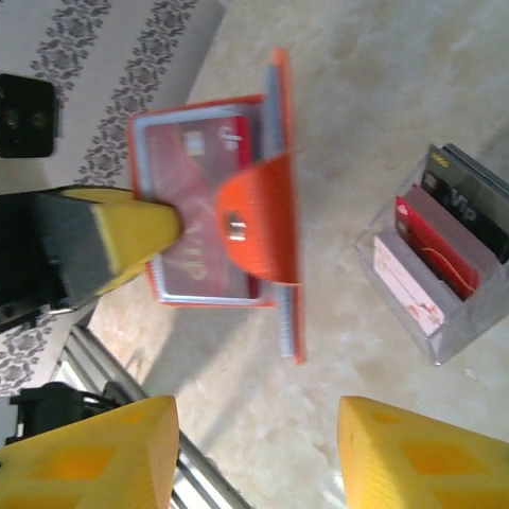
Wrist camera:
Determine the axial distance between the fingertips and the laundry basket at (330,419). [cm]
I don't see a laundry basket.

